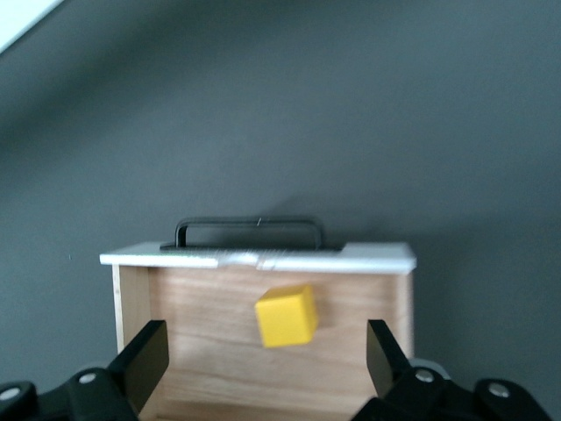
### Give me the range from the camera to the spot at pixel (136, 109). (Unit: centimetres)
Roughly 49.2 cm.

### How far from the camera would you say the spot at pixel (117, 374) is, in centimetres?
Roughly 11.4 cm.

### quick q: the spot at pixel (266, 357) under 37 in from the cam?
Yep.

